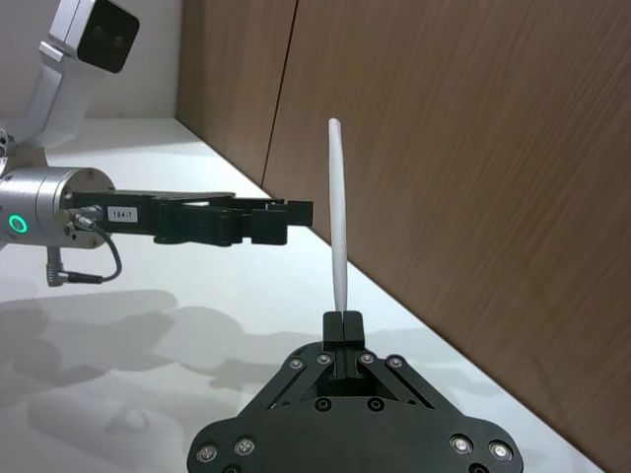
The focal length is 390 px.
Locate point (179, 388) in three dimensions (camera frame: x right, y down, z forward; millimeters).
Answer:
(-126, 140, 354)

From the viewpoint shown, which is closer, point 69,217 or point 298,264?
point 69,217

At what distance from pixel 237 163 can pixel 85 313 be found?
1.494 ft

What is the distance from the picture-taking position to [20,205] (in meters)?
0.251

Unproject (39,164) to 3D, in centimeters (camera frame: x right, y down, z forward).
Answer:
(-20.2, -5.3, 27.9)

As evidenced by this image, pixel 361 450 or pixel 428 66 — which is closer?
pixel 361 450

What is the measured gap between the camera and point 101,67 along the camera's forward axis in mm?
250

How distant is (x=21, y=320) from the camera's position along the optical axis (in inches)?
14.71

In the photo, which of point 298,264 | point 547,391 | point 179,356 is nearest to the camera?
point 179,356

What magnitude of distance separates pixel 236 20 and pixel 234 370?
1.969 feet

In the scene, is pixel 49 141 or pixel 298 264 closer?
pixel 49 141

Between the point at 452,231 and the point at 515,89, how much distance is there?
0.542 ft

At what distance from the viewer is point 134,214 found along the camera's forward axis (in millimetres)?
242

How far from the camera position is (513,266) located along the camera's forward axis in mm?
415

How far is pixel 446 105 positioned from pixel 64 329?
0.461 m

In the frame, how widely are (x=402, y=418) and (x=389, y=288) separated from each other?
44.1 cm

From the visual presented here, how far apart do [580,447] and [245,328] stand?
14.90 inches

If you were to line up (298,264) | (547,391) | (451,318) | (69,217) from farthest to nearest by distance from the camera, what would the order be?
(298,264) → (451,318) → (547,391) → (69,217)

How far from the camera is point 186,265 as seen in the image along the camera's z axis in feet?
1.626

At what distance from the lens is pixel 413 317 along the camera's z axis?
0.522m

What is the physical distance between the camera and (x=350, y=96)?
527mm

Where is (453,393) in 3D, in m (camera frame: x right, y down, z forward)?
(0.151, 0.175, 0.428)

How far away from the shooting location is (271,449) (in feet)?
0.350
